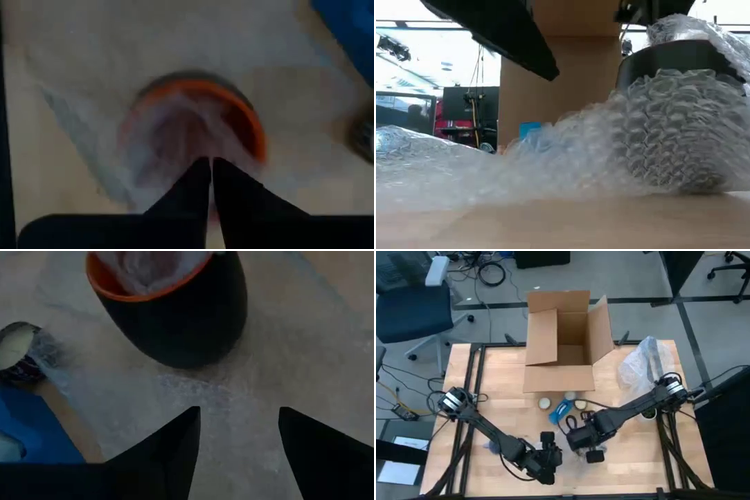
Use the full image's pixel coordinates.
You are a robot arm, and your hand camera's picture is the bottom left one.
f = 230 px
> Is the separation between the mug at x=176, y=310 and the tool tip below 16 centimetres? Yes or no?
yes
